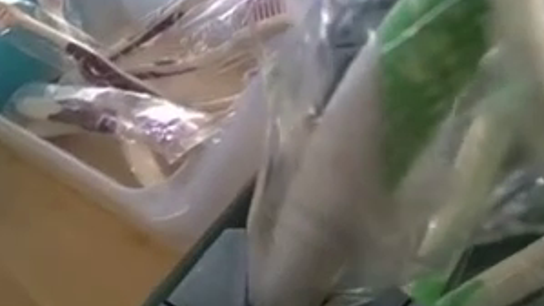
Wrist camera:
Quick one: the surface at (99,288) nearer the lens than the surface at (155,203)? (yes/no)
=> no
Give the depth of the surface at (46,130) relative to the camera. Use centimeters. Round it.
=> 30
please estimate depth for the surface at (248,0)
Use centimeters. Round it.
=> 26
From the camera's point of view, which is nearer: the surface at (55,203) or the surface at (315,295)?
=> surface at (315,295)
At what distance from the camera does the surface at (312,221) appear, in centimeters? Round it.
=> 7
